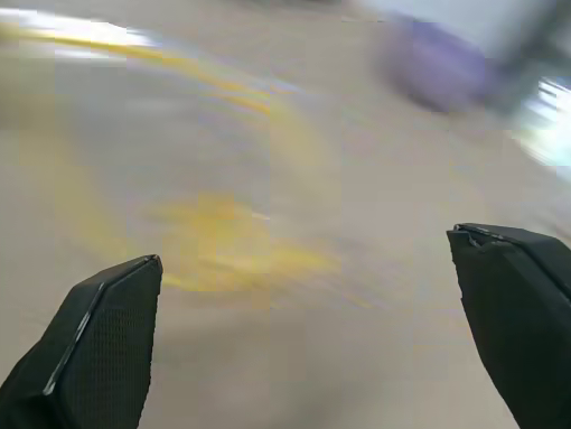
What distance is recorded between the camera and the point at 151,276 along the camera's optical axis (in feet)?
0.32

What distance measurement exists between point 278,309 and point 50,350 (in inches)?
6.12

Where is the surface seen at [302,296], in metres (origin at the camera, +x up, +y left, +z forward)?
(-0.041, -0.009, 0.225)

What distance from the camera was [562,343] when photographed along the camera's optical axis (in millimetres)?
65

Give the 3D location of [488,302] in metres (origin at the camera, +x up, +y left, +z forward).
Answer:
(-0.017, -0.038, 0.085)

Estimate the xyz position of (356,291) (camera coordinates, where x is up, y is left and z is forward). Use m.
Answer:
(-0.042, -0.038, 0.240)

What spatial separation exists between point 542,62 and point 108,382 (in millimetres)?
1047

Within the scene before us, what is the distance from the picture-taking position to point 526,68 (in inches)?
35.90

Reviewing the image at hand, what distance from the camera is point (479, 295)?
0.292 feet

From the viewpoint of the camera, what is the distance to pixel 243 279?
21.6 cm

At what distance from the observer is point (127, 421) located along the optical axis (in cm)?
7.7

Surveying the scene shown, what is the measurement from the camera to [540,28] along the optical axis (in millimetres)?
889

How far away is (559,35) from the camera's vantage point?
0.89 metres

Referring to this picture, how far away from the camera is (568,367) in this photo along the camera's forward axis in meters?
0.06
